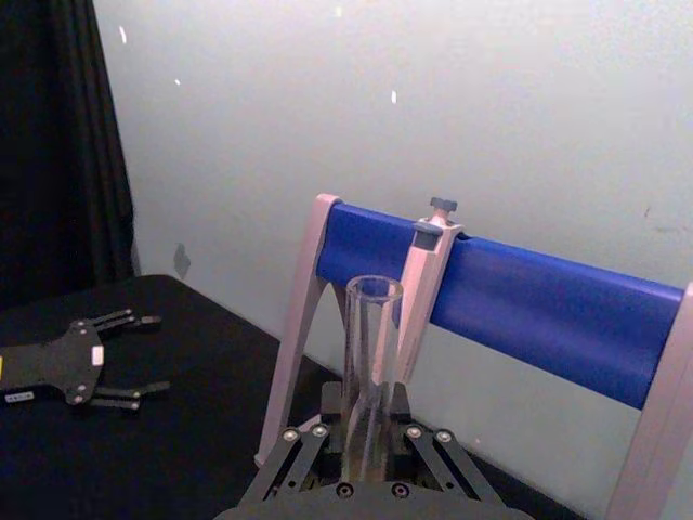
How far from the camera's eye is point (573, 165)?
0.338m

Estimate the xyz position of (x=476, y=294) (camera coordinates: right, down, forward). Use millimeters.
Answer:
(91, 23, 290)

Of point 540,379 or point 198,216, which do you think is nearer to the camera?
point 540,379

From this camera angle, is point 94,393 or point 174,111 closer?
point 94,393

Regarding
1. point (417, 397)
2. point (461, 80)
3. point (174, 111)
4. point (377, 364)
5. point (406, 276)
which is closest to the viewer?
point (377, 364)

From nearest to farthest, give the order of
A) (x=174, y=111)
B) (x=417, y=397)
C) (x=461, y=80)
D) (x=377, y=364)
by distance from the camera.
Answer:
1. (x=377, y=364)
2. (x=461, y=80)
3. (x=417, y=397)
4. (x=174, y=111)

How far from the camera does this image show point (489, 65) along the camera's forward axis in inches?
14.24

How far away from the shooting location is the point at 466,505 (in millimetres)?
97

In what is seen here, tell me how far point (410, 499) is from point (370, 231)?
0.881 feet

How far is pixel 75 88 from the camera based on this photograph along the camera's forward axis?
0.820 metres

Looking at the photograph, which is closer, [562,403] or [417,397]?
[562,403]

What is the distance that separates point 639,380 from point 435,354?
0.255 meters

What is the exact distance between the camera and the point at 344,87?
0.471 meters

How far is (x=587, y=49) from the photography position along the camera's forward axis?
31.3 cm

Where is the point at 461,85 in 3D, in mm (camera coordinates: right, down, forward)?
(106, -158, 382)

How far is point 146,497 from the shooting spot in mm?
395

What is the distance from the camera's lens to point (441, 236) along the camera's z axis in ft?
0.930

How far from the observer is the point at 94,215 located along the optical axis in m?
0.893

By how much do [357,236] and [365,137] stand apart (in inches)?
6.23

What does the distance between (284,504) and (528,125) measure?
1.148 ft

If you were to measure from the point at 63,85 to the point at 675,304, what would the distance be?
101.7 cm

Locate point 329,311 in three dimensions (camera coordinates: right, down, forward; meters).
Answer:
(-0.019, 0.070, 0.584)

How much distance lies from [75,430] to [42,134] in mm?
642
